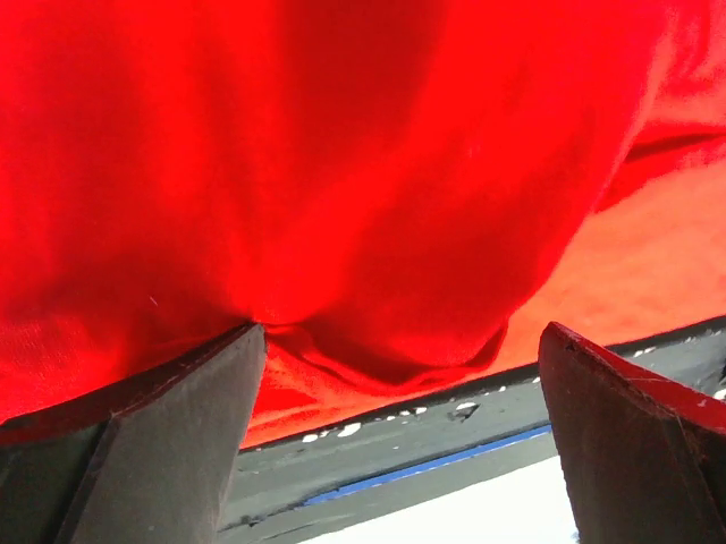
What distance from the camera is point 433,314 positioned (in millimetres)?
160

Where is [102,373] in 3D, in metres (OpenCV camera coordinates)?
(-0.069, 0.027, 0.134)

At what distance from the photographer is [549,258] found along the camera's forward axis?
15.0 cm

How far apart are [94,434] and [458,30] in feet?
0.335

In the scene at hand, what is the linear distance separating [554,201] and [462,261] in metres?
0.033

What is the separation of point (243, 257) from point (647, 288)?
18.7 centimetres

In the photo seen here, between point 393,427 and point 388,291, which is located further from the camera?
point 393,427

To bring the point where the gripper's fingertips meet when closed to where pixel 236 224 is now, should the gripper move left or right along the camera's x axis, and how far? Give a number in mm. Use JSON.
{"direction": "left", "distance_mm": 40}

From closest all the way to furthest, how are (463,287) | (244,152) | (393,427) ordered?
(244,152) < (463,287) < (393,427)

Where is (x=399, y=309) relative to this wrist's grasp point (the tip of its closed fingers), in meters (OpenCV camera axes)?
(0.003, -0.007, 0.008)

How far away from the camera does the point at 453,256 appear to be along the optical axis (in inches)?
5.95

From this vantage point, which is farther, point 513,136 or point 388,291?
point 388,291

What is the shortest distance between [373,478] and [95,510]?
0.704 feet

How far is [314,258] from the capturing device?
13.7 cm

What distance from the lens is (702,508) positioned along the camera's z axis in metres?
0.066

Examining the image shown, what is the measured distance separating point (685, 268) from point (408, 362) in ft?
0.491

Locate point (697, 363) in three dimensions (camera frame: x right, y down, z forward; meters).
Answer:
(0.240, 0.066, 0.335)

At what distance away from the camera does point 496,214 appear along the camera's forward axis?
144 mm

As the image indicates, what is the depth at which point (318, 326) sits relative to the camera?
0.504 feet

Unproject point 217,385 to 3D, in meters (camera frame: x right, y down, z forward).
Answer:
(-0.035, 0.028, 0.121)

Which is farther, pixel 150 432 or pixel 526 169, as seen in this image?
pixel 526 169

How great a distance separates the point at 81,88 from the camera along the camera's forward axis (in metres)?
0.093

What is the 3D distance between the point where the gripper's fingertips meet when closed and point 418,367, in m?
0.025

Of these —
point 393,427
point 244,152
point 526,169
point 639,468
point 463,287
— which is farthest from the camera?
point 393,427

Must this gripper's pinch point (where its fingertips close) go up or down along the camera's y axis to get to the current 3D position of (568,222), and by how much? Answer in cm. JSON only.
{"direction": "up", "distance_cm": 3.4}

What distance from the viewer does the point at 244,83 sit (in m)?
0.102

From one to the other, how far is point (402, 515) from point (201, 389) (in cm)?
25.4
